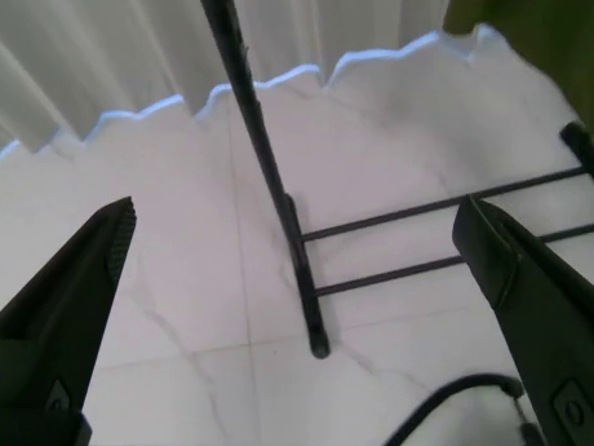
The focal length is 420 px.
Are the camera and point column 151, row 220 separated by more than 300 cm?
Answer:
No.
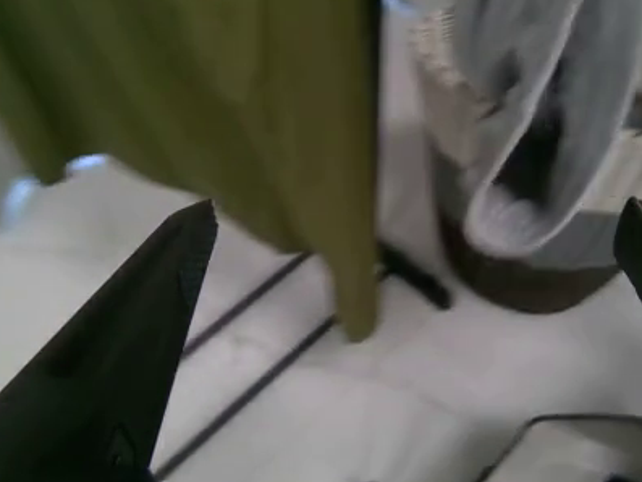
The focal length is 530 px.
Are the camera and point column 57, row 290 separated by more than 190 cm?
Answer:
No.
